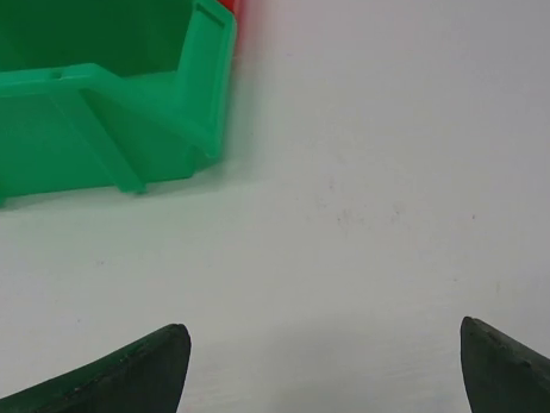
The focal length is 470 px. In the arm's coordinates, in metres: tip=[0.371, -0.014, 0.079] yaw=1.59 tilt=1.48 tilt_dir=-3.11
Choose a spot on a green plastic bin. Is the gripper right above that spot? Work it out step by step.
Green plastic bin: at (92, 85)
Where the gripper would land: (345, 401)
Error right in the image: about -0.104 m
Error up in the image: about 0.121 m
Image right, in the arm's axes = (cos(yaw), sin(yaw)) = (cos(1.59), sin(1.59)) = (-0.019, 1.000)
Image up, in the arm's axes = (-sin(yaw), cos(yaw)) = (-1.000, -0.019)
Move = error right * image right + error up * image up = -0.104 * (-0.019, 1.000) + 0.121 * (-1.000, -0.019) = (-0.119, -0.106) m
Goal = tip + move = (0.371, -0.014) + (-0.119, -0.106) = (0.252, -0.120) m
Length of the move = sqrt((-0.119)^2 + (-0.106)^2) = 0.159 m
Lined up (within 0.02 m)? 0.159 >= 0.02, so no
